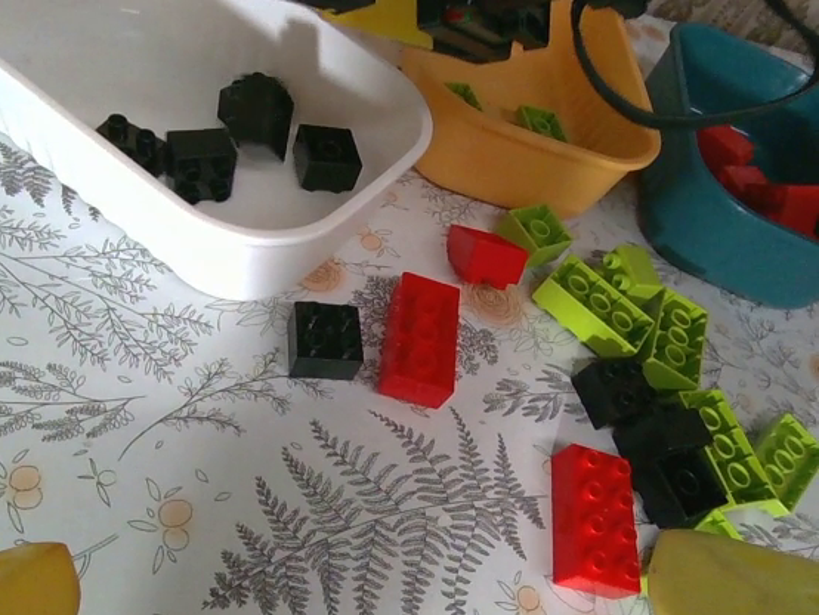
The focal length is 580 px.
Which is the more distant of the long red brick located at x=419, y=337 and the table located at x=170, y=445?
long red brick
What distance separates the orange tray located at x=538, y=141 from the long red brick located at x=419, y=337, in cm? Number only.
13.5
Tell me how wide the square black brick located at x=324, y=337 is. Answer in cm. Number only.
3.4
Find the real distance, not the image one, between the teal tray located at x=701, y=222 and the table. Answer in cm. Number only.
34.6
